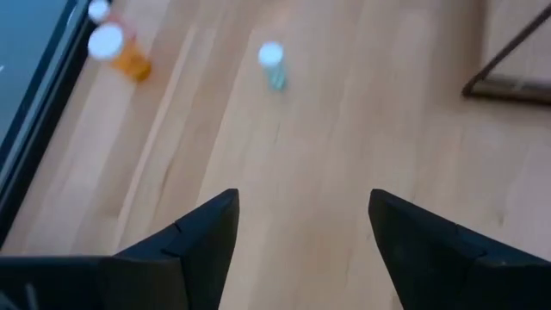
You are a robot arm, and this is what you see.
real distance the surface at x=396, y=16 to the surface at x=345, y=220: 10.7 in.
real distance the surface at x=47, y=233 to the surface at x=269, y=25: 15.8 in.
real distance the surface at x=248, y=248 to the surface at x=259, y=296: 2.0 in.
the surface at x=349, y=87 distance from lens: 13.6 in.
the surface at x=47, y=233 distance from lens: 13.9 in.
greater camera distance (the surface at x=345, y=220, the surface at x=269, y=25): The surface at x=269, y=25.
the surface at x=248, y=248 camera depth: 12.4 in.
